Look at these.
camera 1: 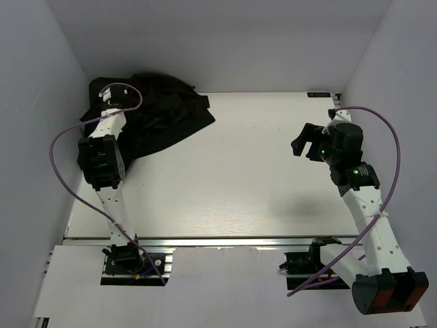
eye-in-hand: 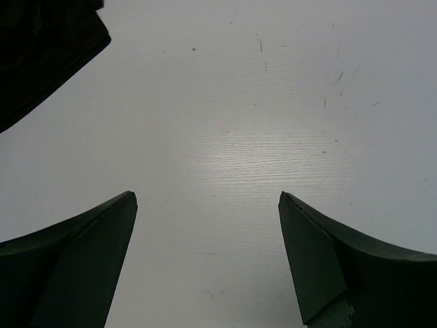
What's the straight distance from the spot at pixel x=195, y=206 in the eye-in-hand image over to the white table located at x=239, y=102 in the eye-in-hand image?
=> 16.9 centimetres.
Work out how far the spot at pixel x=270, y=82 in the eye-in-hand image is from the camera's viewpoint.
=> 39.8 centimetres.
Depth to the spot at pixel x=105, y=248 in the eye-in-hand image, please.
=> 10.9 centimetres.
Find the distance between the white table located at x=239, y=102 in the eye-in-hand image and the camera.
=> 40.6 centimetres.
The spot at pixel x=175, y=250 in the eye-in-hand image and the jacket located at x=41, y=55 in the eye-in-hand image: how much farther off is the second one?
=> 12.1 centimetres.
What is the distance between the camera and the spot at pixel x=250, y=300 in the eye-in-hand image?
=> 35.3 centimetres.
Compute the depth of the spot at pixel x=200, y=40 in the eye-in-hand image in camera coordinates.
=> 44.5 centimetres.
